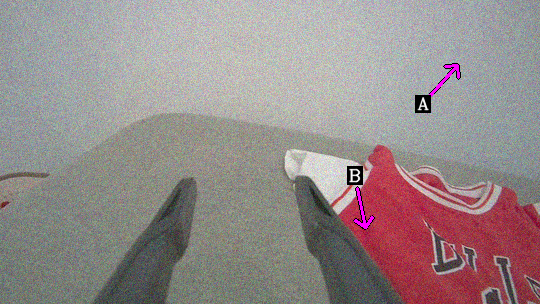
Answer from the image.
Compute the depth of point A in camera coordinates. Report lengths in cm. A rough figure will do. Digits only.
56

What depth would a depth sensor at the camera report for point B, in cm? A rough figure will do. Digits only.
27

